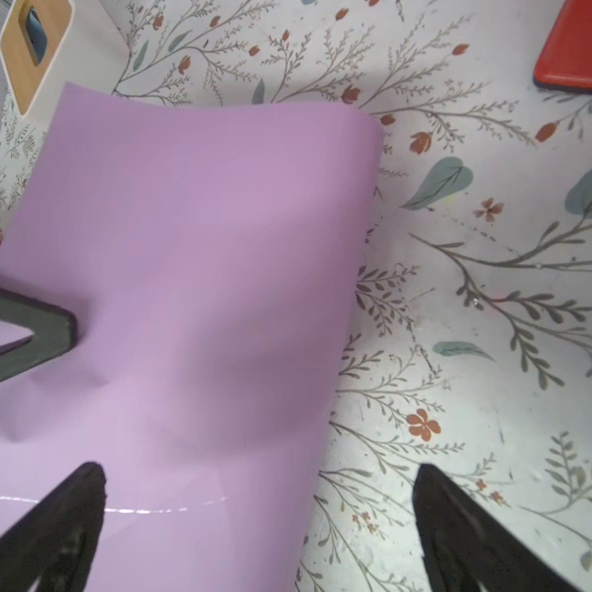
Which way should the lilac paper located at <190, 223> slide to reach the farther side edge of the photo, right or left?
Options: left | right
right
Which thirds line could the floral table covering located at <540, 363> reach without crossing the centre of the frame: right or left?
Options: right | left
right
Moving the floral table covering located at <540, 363> which way, left or right, would make it more off-centre in the picture?
Options: right | left
right
